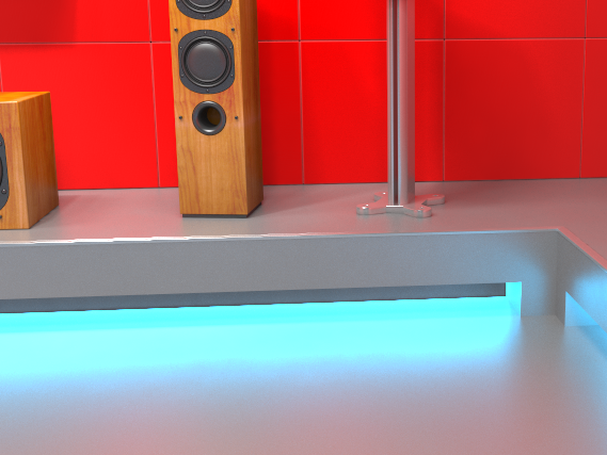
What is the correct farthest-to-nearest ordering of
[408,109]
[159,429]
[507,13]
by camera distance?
[507,13] → [408,109] → [159,429]

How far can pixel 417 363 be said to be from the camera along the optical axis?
2305mm

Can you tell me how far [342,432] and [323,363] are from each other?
393 millimetres

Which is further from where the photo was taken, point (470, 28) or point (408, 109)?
point (470, 28)

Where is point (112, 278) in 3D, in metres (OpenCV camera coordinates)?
(-0.51, 0.14, 2.60)

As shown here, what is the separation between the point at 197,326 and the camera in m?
2.64

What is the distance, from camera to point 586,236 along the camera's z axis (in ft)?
8.17

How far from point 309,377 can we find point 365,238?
19.3 inches

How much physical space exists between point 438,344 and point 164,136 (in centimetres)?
135

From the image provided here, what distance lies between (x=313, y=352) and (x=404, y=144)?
74cm

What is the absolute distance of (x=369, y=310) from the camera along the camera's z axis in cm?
273

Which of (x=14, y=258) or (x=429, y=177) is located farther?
(x=429, y=177)

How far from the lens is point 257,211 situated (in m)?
2.91

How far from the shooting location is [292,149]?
10.9ft

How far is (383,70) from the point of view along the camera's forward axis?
3.26 meters

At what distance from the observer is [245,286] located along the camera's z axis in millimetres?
2606

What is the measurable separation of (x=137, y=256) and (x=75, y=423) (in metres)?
0.64

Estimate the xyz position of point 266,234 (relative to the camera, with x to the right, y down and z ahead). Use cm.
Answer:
(-10, 2, 259)

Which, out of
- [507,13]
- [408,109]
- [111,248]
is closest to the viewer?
[111,248]

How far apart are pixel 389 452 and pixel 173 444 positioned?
1.42 ft

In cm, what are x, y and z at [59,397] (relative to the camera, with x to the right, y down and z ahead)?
(-54, 38, 219)

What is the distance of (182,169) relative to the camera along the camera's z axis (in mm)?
2817

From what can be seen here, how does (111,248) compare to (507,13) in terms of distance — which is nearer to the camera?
(111,248)
